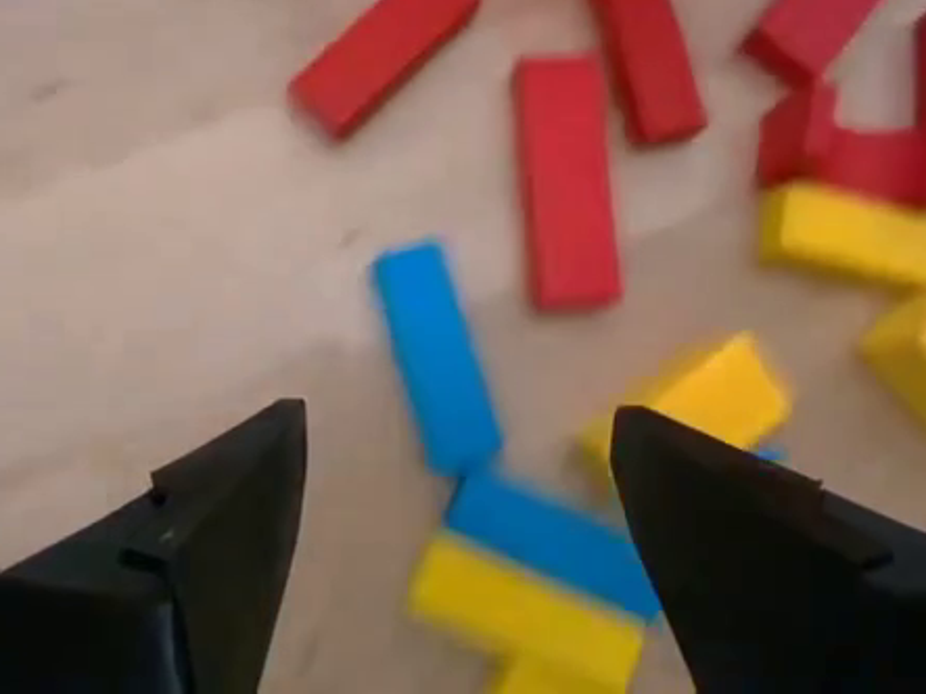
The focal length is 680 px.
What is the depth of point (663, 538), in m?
0.089
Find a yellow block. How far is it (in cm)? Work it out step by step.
Location: (519, 617)
Endpoints: (510, 652), (543, 580)
Size in the image = sqrt((543 - 510)^2 + (652 - 580)^2) = 79 px
Physical size ≈ 2.5 cm
Depth = focal length * physical size / size in the image = 680 * 2.5 / 79 = 21.5 cm
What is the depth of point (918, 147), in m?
0.244
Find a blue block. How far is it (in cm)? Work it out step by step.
Location: (412, 276)
Endpoints: (404, 248), (470, 469)
Size in the image = sqrt((470 - 404)^2 + (469 - 248)^2) = 231 px
Physical size ≈ 7.6 cm
Depth = focal length * physical size / size in the image = 680 * 7.6 / 231 = 22.4 cm
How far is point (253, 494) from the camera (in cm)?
8.0
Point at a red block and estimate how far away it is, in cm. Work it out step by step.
Location: (421, 13)
Endpoints: (360, 18), (413, 74)
Size in the image = sqrt((413 - 360)^2 + (74 - 18)^2) = 77 px
Physical size ≈ 2.7 cm
Depth = focal length * physical size / size in the image = 680 * 2.7 / 77 = 23.8 cm
